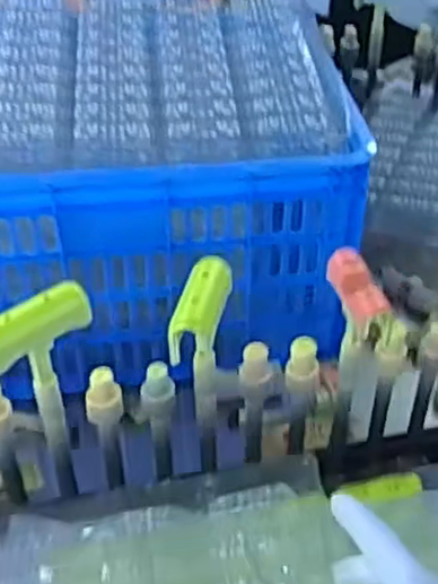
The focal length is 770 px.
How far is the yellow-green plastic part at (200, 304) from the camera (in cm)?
56.3
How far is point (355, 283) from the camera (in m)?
0.573
